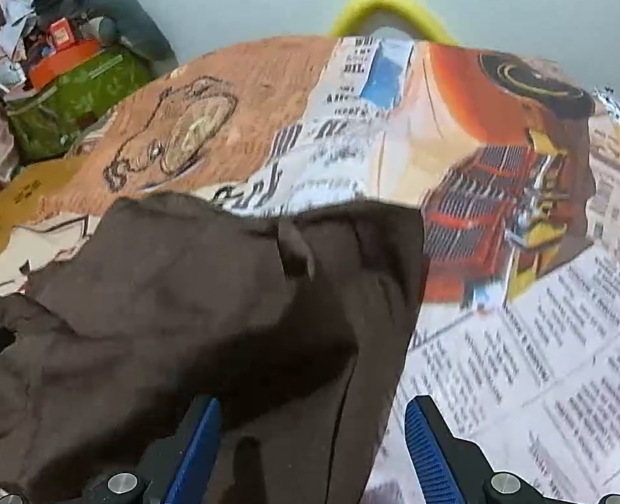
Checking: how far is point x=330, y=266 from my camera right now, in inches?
7.2 in.
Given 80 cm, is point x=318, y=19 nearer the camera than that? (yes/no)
No.
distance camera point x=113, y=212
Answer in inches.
11.2 in.
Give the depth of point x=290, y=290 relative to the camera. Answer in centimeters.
15.8 cm.
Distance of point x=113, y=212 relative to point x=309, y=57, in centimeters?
40.3 cm.
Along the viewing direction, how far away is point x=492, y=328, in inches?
6.3 in.
